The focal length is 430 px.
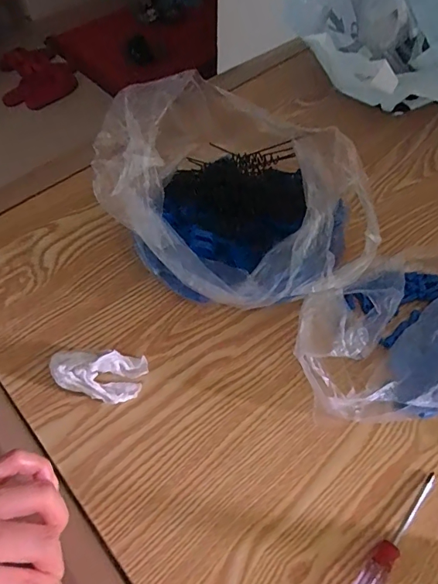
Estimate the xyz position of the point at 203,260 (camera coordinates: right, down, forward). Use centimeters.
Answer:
(-1.6, -3.2, 44.0)

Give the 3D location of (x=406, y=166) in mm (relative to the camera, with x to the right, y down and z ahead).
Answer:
(264, -177, 610)

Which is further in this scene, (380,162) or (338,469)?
(380,162)

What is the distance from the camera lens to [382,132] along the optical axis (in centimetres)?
64.1

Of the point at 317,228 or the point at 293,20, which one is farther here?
the point at 293,20

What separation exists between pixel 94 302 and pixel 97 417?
0.423ft

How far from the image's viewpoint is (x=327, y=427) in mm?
414

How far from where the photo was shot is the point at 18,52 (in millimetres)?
2181

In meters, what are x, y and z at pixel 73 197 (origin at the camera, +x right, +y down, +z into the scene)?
(-0.190, -0.123, 0.567)

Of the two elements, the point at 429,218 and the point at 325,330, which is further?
the point at 429,218

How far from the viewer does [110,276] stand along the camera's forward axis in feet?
1.653

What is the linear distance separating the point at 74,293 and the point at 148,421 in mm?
172

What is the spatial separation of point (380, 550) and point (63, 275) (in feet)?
1.365

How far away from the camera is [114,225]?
540 mm

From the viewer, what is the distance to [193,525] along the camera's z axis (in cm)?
37.0

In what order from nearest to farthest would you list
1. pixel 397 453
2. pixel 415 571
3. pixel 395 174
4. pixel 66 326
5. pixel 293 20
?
pixel 415 571 < pixel 397 453 < pixel 66 326 < pixel 395 174 < pixel 293 20

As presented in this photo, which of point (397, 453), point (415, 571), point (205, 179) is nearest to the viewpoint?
point (415, 571)

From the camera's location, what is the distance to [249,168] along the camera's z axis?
0.536m

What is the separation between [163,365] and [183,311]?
0.214 feet

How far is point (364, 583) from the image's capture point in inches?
13.47

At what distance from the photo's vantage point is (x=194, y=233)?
49.1 centimetres

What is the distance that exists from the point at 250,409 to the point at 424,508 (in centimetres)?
17.2

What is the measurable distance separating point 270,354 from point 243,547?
6.96 inches
